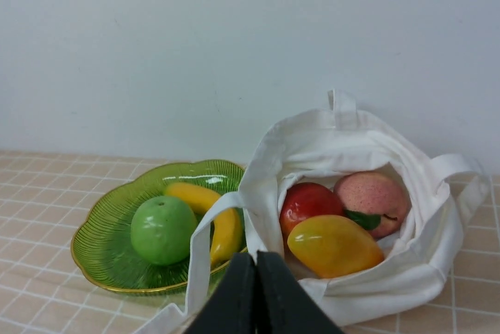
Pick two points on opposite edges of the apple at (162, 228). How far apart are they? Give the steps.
Physical size ≈ 8.2 cm
Edges: (153, 264), (171, 196)
Size in the image = √((171 - 153)² + (264 - 196)²) = 70 px
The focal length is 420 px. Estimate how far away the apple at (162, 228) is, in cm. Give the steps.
Depth = focal length × physical size / size in the image = 420 × 8.2 / 70 = 49.2 cm
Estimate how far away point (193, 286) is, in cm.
42.4
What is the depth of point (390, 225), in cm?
46.0
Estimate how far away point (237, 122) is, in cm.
63.7
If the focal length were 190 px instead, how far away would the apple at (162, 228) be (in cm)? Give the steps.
Depth = focal length × physical size / size in the image = 190 × 8.2 / 70 = 22.3 cm
